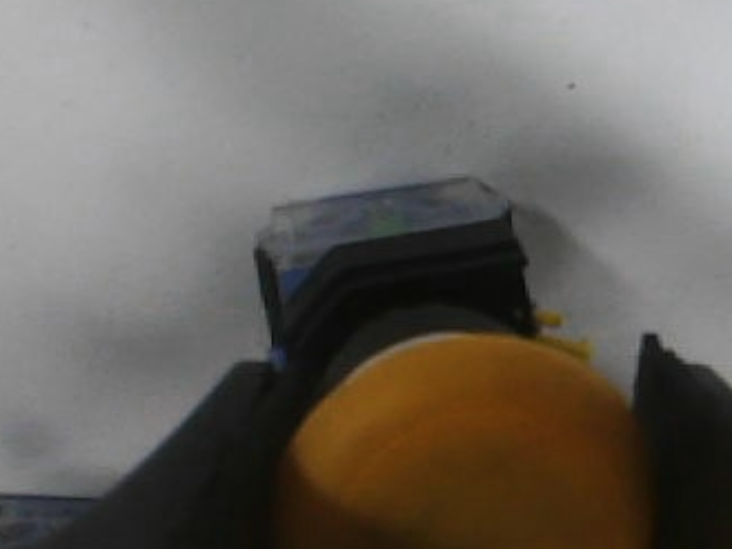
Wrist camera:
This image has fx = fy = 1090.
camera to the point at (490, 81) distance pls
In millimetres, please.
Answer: About 168 millimetres
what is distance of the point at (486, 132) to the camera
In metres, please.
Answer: About 0.170 metres
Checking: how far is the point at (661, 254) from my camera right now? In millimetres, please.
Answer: About 179 millimetres
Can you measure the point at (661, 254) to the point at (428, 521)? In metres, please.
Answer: About 0.089 metres
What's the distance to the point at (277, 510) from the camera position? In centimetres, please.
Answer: About 10.9 centimetres
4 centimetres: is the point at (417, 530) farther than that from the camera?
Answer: Yes
